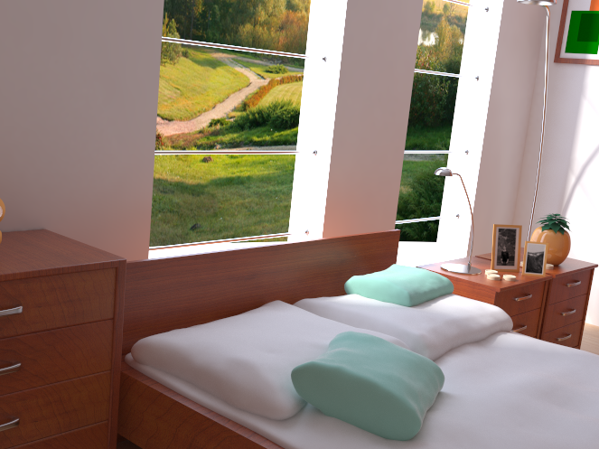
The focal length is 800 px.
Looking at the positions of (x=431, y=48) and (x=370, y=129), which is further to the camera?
(x=431, y=48)

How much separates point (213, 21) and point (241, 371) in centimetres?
362

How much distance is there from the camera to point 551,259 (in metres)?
3.52

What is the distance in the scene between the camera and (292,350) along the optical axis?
2210mm

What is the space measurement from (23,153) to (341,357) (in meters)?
1.06

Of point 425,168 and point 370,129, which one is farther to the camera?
point 425,168

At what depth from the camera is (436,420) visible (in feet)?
6.48

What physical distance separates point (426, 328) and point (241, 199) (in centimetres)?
318

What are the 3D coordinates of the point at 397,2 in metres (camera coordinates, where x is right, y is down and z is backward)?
(0.40, -0.92, -3.39)

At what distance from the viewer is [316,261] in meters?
2.92

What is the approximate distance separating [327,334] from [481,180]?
6.79 ft

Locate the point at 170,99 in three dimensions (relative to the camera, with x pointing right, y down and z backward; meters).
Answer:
(-0.83, -0.80, -5.11)

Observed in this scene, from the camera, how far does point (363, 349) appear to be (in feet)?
7.03

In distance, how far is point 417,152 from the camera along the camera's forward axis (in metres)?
3.86

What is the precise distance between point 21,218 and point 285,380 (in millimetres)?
912

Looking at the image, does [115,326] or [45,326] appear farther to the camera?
[115,326]

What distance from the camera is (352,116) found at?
331cm

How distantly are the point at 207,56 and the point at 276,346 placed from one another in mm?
3360

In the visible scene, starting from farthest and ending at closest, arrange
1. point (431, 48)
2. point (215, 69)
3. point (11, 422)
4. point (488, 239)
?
point (431, 48) > point (215, 69) > point (488, 239) > point (11, 422)

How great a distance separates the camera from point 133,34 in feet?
8.04

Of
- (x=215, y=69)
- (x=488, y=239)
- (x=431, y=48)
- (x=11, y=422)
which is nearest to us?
(x=11, y=422)

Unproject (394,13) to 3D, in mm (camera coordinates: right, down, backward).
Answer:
(394, -880, -3387)

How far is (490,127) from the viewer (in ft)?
13.6
